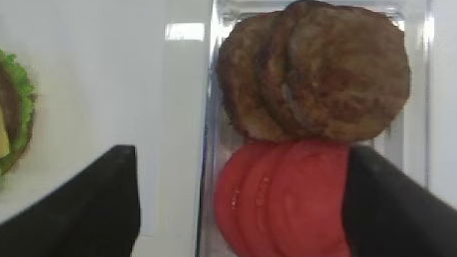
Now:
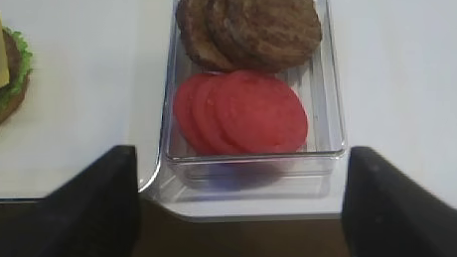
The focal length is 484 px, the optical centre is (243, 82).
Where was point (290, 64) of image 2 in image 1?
[364, 138]
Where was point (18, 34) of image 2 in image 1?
[12, 58]
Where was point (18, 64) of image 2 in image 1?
[17, 111]
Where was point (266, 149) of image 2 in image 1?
out of view
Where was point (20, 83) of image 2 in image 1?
[24, 134]
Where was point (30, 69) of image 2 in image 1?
[34, 95]
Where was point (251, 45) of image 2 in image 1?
[318, 130]
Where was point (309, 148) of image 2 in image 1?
hidden
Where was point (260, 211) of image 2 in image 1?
out of view
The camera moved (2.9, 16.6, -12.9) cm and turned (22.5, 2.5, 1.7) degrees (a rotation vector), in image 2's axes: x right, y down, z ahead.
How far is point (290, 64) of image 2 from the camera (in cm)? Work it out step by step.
Match in image 1: (364, 138)
Lens distortion: small
With the camera's turn undone = (364, 138) rotated by (-22.5, -2.5, -1.7) degrees = (361, 345)
Disparity in y = 345 - 64 = 281 px
Pixels from centre = 345 - 82 = 263 px
Depth = (focal length × move down - pixels from centre × move ahead) / disparity = (484 × 16.6 - 263 × (-12.9)) / 281 = (8034.4 - (-3392.7)) / 281 = 11427.1 / 281 = 40.7 cm
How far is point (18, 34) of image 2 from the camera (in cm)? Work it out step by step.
Match in image 1: (12, 58)
Lens distortion: small
With the camera's turn undone = (12, 58) rotated by (-22.5, -2.5, -1.7) degrees = (-28, 265)
Disparity in y = 265 - 34 = 231 px
Pixels from centre = 265 - 82 = 183 px
Depth = (focal length × move down - pixels from centre × move ahead) / disparity = (484 × 16.6 - 183 × (-12.9)) / 231 = (8034.4 - (-2360.7)) / 231 = 10395.1 / 231 = 45.0 cm
